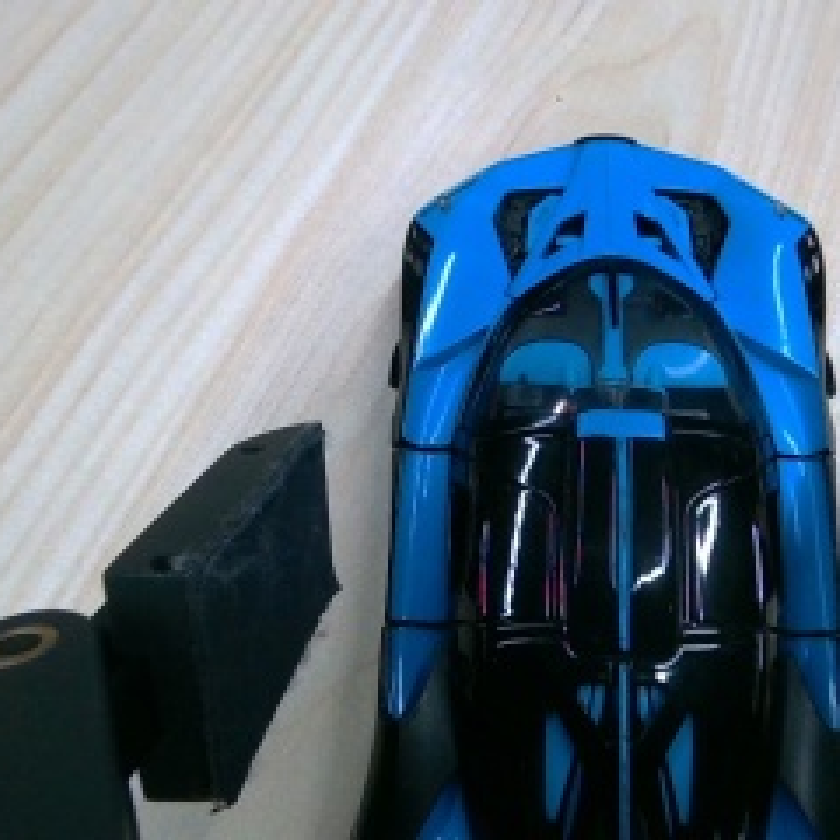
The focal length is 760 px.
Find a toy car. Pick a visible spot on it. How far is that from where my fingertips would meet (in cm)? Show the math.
Where the fingertips would meet: pixel (593, 470), depth ≈ 11.4 cm
Toy car: pixel (617, 684), depth ≈ 8.0 cm
Forward = object depth - fingertip depth = 8.0 - 11.4 = -3.4 cm
Right of the fingertips ≈ 0.0 cm
Down from the fingertips ≈ 2.0 cm
Total distance = sqrt(forward^2 + right^2 + down^2) = sqrt((-3.4)^2 + 0.0^2 + 2.0^2) = 3.9 cm
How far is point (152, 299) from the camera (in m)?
0.147
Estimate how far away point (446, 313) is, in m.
0.117
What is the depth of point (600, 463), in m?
0.086
